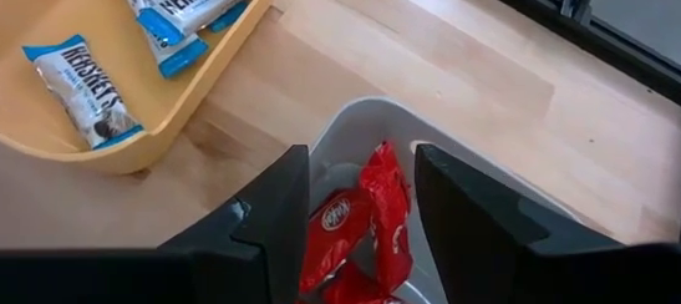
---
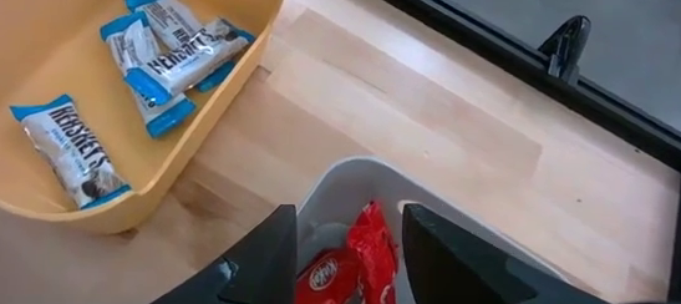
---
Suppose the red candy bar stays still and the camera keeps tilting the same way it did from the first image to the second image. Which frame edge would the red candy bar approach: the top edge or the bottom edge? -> The bottom edge.
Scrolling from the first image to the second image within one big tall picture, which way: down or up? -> Up.
